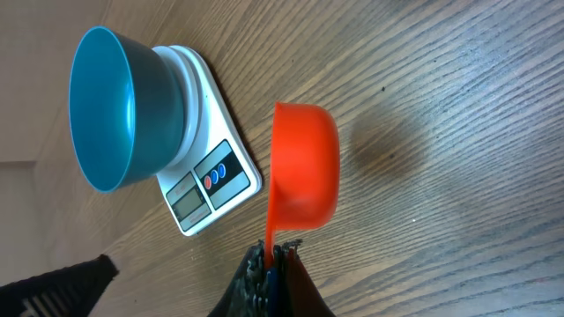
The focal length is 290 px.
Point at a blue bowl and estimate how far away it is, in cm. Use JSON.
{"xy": [126, 106], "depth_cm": 36.8}
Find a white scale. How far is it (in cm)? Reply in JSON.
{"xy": [210, 176], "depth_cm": 31.6}
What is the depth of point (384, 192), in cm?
21.9
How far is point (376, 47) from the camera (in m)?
0.216
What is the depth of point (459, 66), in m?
0.185
